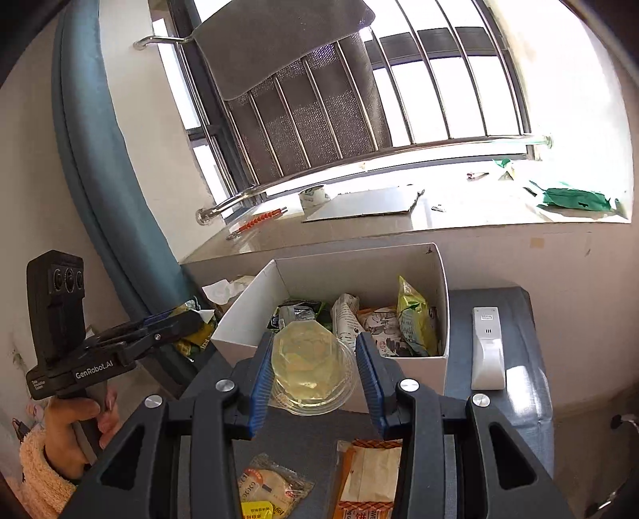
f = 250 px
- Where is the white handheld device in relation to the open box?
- The white handheld device is on the table to the right of the open box.
- What is the depth value of the yellow-green bag at column 413, row 319? [centimetres]
- 26.5 centimeters
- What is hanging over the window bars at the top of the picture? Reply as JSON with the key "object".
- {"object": "grey cloth"}
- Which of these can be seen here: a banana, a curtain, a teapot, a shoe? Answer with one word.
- Curtain
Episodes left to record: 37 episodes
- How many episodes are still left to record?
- 37 episodes
- At what distance from the camera does the grey table at column 523, row 319 appear? [centimetres]
- 27.3 centimeters
- depth from camera for the surface at column 309, row 111
[centimetres]
- 71.3 centimeters
